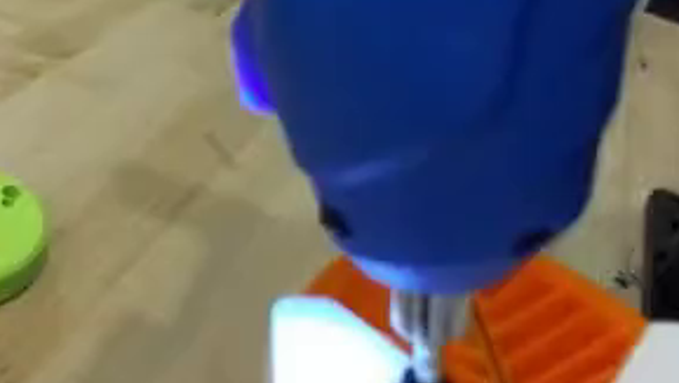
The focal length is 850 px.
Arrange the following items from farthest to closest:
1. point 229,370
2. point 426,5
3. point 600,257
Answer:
point 600,257, point 229,370, point 426,5

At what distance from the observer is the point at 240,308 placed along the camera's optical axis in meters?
0.398

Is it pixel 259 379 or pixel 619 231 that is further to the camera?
pixel 619 231

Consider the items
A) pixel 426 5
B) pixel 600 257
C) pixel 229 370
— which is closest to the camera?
pixel 426 5

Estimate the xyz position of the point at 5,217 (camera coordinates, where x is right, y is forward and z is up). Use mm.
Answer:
(-152, 374, -12)

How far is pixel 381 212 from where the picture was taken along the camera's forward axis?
100 millimetres

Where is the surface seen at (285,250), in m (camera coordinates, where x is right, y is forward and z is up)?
(-0.028, 0.440, -0.030)

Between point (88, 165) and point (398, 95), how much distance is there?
15.24 inches

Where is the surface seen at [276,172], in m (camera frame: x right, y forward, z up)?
(-0.037, 0.492, 0.011)

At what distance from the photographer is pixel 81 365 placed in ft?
1.134

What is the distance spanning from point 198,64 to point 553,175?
0.492 meters

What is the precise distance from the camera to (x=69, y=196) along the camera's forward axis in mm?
427

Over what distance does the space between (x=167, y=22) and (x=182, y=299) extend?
11.03 inches

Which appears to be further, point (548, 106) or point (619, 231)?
point (619, 231)

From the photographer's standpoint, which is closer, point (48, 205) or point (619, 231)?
point (48, 205)

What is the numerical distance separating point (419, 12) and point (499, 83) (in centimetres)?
1.1

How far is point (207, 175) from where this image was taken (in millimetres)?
474

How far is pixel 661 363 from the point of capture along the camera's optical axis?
104mm

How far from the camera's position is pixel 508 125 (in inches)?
3.61

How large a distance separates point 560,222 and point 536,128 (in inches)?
0.63

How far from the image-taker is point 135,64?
21.52 inches

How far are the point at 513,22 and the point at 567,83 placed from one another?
0.035 ft

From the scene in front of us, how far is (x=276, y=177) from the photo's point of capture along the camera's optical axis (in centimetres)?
49.0
